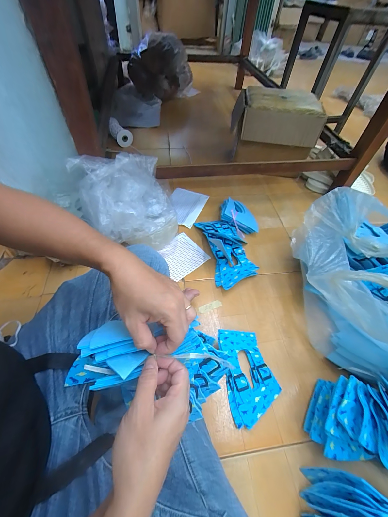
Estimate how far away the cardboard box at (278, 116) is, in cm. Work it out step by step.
Edge pixels: (232, 111), (326, 121)
Real size ≈ 38.6 cm
Size in the image = √((326 - 232)² + (121 - 111)²) = 95 px
Focal length ≈ 210 px
Distance from the camera = focal length · real size / size in the image = 210 · 38.6 / 95 = 85.3 cm
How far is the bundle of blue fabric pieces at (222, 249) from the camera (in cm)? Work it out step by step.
Edge pixels: (225, 199), (252, 276)
Real size ≈ 27.5 cm
Size in the image = √((252 - 225)² + (276 - 199)²) = 82 px
Distance from the camera = focal length · real size / size in the image = 210 · 27.5 / 82 = 70.4 cm
